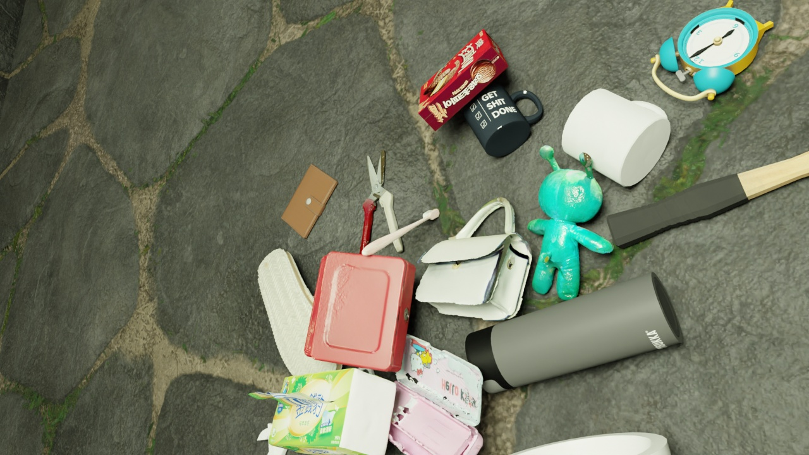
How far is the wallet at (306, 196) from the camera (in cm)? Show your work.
Opposite edges: (325, 172), (293, 229)
True size ≈ 12.1 cm
Size in pixels = √((325 − 293)² + (229 − 172)²) = 65 px
Focal length ≈ 580 px
Distance from the camera = focal length × true size ÷ size in pixels = 580 × 12.1 ÷ 65 = 108.0 cm
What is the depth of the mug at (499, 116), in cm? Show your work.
Opposite edges: (479, 142), (535, 95)
True size ≈ 10.6 cm
Size in pixels = √((535 − 479)² + (142 − 95)²) = 73 px
Distance from the camera = focal length × true size ÷ size in pixels = 580 × 10.6 ÷ 73 = 84.2 cm
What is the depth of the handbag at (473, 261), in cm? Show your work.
Opposite edges: (497, 197), (497, 320)
True size ≈ 16.8 cm
Size in pixels = 320 − 197 = 123 px
Distance from the camera = focal length × true size ÷ size in pixels = 580 × 16.8 ÷ 123 = 79.2 cm
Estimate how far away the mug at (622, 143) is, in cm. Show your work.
Opposite edges: (573, 108), (660, 158)
True size ≈ 12.4 cm
Size in pixels = √((660 − 573)² + (158 − 108)²) = 100 px
Distance from the camera = focal length × true size ÷ size in pixels = 580 × 12.4 ÷ 100 = 71.9 cm
